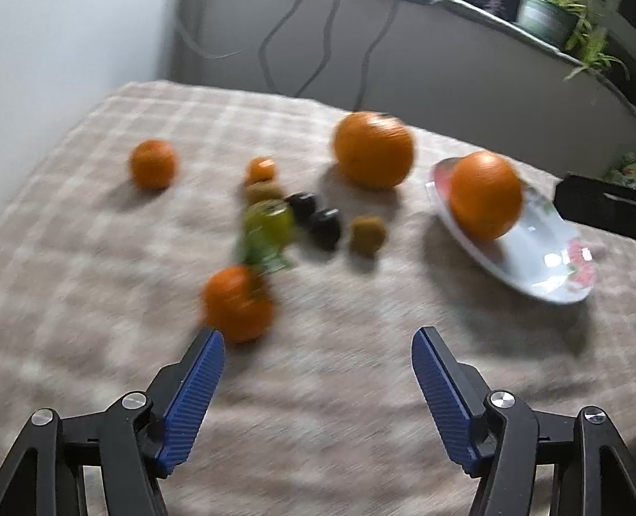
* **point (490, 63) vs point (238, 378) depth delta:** 41.2cm.
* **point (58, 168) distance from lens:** 22.6cm.
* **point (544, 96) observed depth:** 60.7cm.
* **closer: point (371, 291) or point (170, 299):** Point (170, 299).
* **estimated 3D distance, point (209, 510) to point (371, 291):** 15.5cm.
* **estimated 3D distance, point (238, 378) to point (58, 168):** 23.9cm.
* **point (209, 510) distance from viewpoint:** 11.0cm.
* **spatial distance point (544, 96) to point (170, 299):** 84.8cm.
